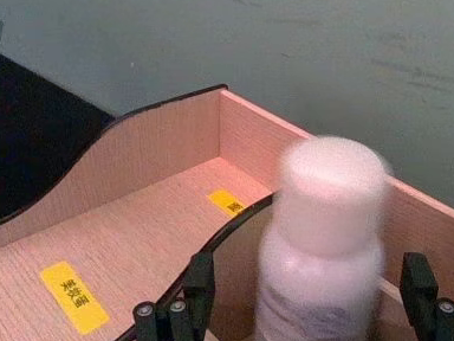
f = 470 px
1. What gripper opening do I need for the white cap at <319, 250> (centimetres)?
Approx. 3 centimetres
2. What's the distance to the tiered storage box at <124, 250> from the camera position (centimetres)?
Approx. 26 centimetres
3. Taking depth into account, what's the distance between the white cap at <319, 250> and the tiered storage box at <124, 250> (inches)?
Approx. 6 inches
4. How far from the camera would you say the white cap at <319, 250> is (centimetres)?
Approx. 14 centimetres
